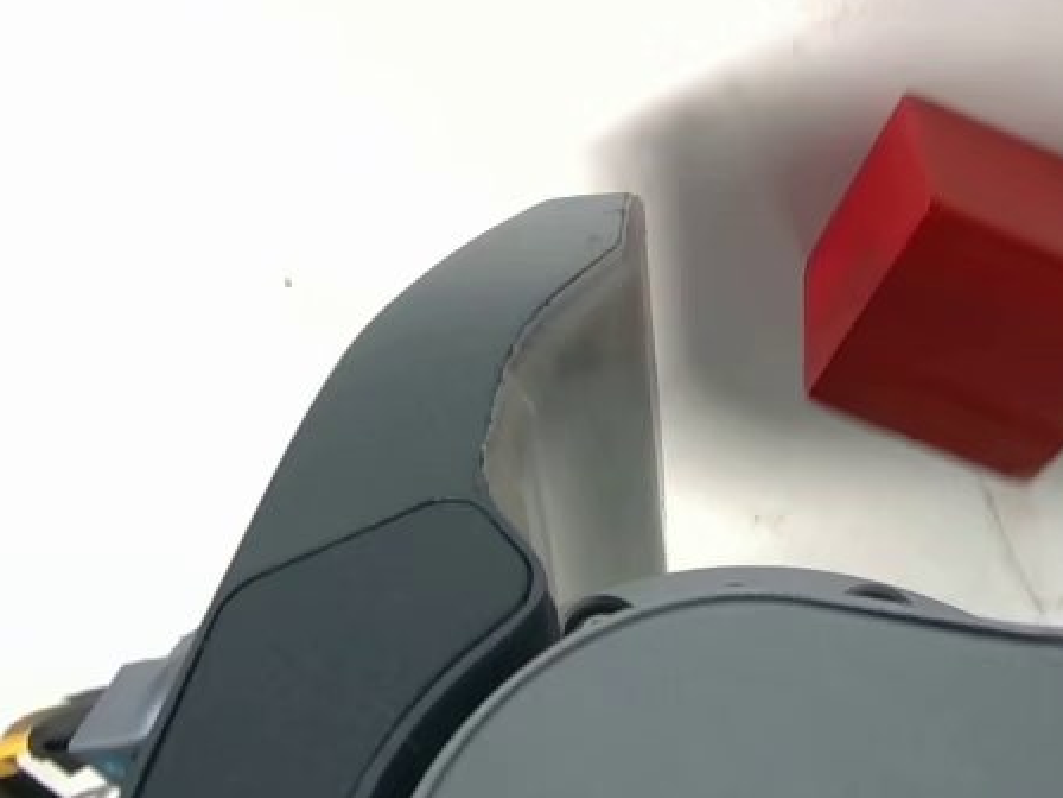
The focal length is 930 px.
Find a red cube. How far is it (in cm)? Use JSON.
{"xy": [985, 288], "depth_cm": 12.8}
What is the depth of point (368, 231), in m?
0.191
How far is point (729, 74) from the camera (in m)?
0.159
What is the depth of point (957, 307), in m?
0.131
